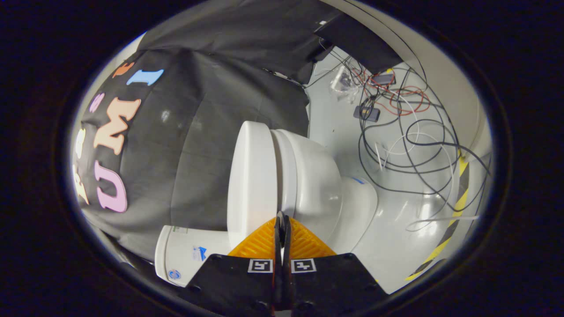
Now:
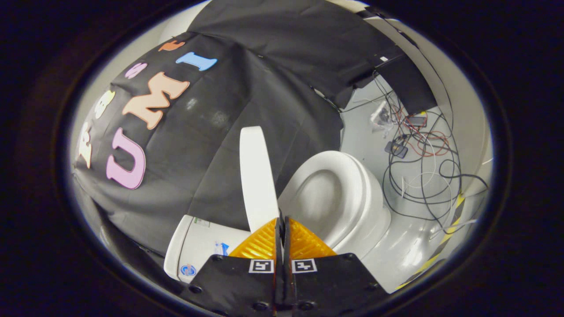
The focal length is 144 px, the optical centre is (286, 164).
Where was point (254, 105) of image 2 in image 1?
[207, 103]
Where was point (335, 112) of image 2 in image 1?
[298, 90]
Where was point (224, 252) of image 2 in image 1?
[203, 254]
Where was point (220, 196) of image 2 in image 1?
[195, 201]
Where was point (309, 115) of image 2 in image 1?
[266, 98]
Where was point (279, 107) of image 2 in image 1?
[232, 97]
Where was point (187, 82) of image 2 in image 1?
[139, 100]
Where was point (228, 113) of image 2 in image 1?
[182, 118]
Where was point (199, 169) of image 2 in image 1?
[169, 179]
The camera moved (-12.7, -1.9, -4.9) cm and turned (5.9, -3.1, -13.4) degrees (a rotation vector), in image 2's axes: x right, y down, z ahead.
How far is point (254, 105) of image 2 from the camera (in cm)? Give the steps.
In image 1: (207, 103)
Lens distortion: too large to triangulate
Depth by eye ≈ 75.2 cm
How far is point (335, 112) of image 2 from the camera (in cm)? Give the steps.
In image 1: (298, 90)
Lens distortion: too large to triangulate
Depth by eye ≈ 100.9 cm
